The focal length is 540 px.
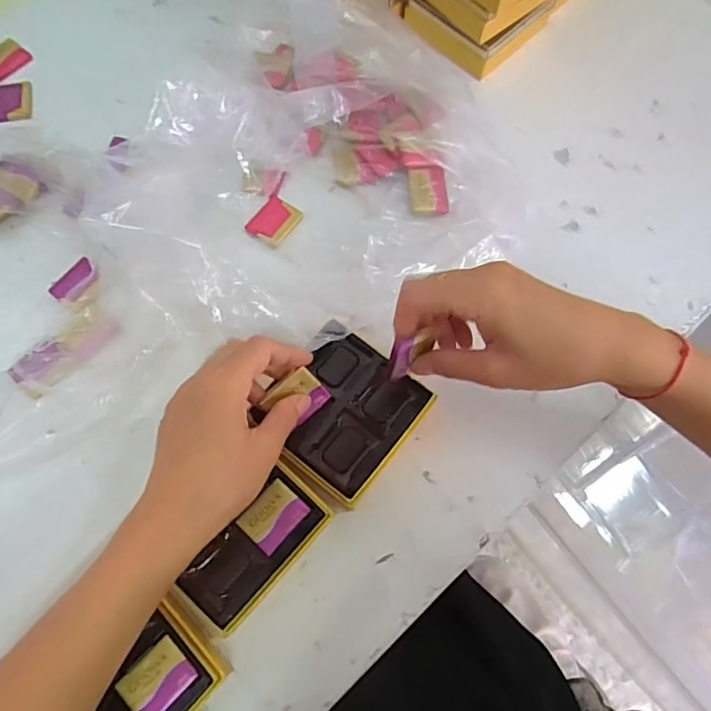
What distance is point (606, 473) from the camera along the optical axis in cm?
78.9

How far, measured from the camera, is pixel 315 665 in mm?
340

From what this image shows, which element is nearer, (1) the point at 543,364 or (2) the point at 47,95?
(1) the point at 543,364

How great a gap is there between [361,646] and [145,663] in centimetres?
13.1

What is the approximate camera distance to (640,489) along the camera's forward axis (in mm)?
770

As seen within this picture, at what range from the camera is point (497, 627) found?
0.492m

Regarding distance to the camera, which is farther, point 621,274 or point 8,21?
point 8,21

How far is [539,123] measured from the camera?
1.620 ft

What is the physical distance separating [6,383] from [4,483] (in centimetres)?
7.2

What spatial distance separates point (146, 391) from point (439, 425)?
21.5 centimetres

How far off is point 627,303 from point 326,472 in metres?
0.277

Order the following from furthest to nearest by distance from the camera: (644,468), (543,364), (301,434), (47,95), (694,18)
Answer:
1. (644,468)
2. (694,18)
3. (47,95)
4. (301,434)
5. (543,364)

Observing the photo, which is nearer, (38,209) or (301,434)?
(301,434)

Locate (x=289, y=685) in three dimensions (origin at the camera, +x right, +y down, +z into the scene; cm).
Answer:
(-4.1, 20.6, 33.5)

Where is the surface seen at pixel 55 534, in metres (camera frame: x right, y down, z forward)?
(-0.208, 0.124, 0.373)

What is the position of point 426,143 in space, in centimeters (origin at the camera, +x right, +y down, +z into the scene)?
(6.0, -17.7, 44.8)

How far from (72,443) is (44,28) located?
0.412 meters

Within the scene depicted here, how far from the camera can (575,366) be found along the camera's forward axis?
28.9 cm

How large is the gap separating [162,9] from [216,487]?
503 millimetres

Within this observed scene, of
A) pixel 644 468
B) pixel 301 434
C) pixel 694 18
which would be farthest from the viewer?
pixel 644 468

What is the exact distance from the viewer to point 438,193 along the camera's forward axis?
0.446m

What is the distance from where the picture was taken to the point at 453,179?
1.463 feet

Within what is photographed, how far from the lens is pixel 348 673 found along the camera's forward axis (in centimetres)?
33.9
